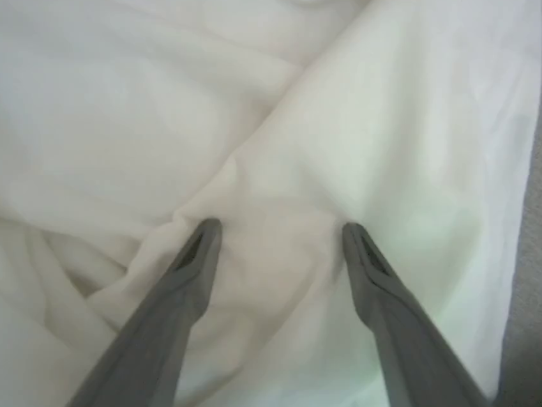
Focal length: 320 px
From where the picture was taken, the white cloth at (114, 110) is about 0.112 meters away.
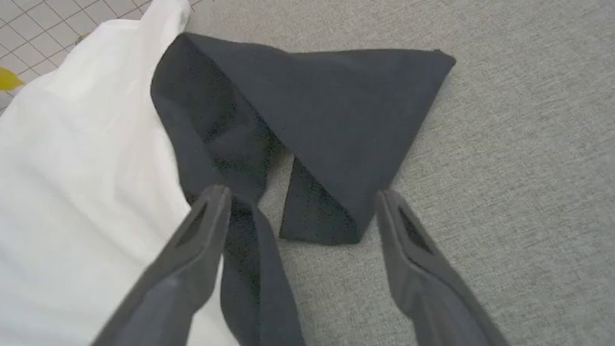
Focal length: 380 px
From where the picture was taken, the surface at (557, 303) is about 0.145 meters away.
